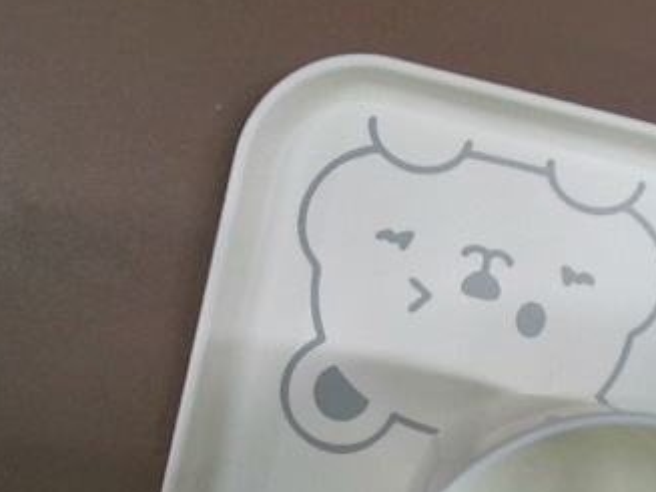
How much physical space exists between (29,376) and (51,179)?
52mm

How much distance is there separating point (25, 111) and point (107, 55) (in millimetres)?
26

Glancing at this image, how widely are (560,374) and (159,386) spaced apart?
0.109 metres

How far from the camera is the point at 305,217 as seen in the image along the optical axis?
0.212m

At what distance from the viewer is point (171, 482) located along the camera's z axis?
204 millimetres

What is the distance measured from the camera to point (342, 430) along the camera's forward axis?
209 millimetres

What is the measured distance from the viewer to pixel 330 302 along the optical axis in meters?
0.211

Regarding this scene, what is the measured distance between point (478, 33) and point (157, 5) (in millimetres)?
87

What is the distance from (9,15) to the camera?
0.729 ft

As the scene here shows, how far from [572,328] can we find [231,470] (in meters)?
0.100

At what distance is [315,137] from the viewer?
212 millimetres

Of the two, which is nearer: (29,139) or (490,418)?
(490,418)

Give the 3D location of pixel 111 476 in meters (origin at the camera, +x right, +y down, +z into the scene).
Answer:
(-0.057, 0.062, 0.215)

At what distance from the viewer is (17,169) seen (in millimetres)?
220

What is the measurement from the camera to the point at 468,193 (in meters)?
0.210

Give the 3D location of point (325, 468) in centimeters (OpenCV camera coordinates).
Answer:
(0.0, 6.0, 20.8)

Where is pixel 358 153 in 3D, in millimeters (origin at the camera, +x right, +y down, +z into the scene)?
(9, -25, 212)

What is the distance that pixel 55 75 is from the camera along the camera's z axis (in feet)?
0.724

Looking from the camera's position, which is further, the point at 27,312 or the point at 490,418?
the point at 27,312
